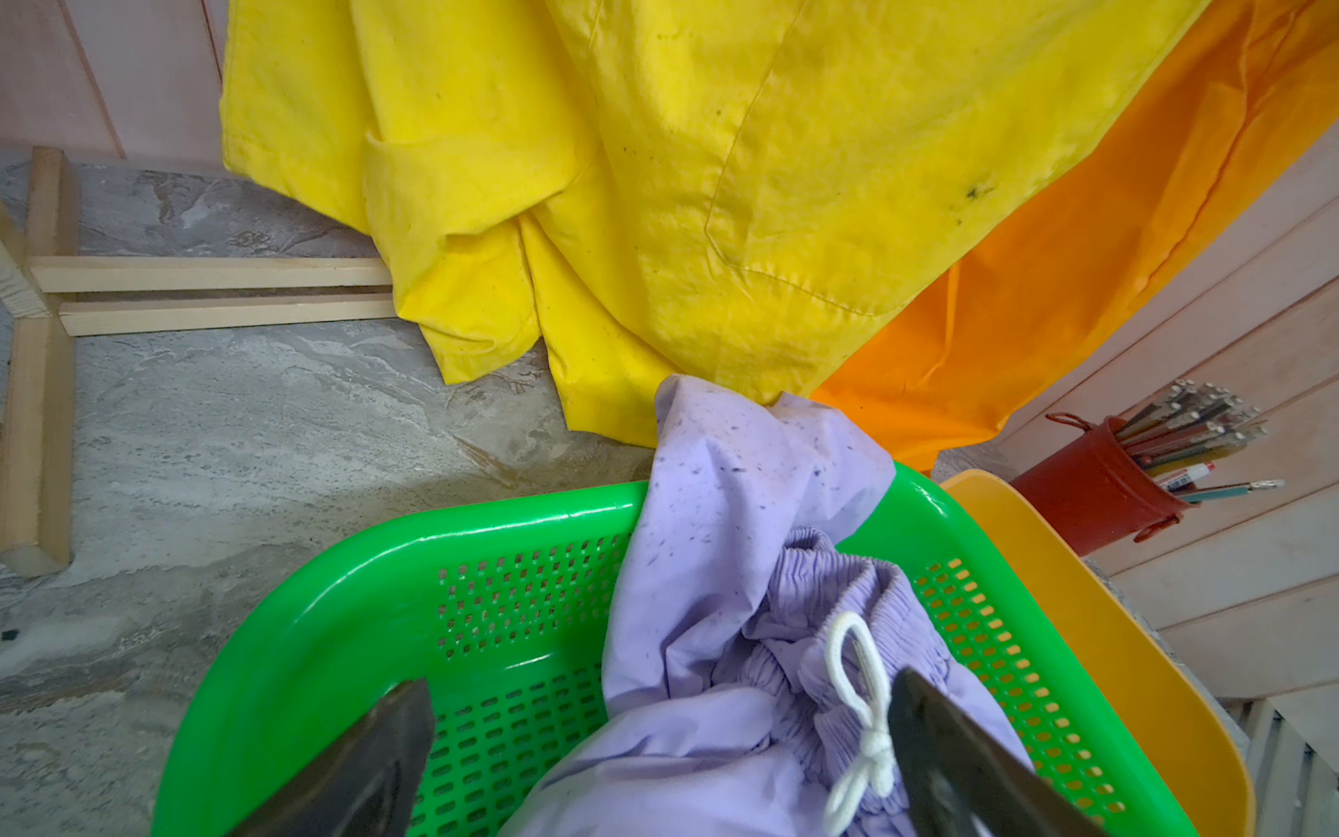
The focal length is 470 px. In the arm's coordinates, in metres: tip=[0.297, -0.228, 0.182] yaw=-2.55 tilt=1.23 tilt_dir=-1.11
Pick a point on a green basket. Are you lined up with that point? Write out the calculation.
Green basket: at (303, 637)
Spot straight below the gripper: (543, 785)
Error right in the picture ≈ -0.088 m
Error up in the picture ≈ 0.025 m
Picture right, in the arm's axes = (cos(yaw), sin(yaw)) = (cos(-2.55), sin(-2.55)) = (-0.830, -0.558)
Picture up, in the arm's axes = (-sin(yaw), cos(yaw)) = (0.558, -0.830)
Move = error right × picture right + error up × picture up = -0.088 × (-0.830, -0.558) + 0.025 × (0.558, -0.830) = (0.087, 0.028) m
Target = tip + move = (0.297, -0.228) + (0.087, 0.028) = (0.384, -0.200) m
Length of the move = √(0.087² + 0.028²) = 0.091 m
Lined up (within 0.02 m)? 0.091 ≥ 0.02, so no
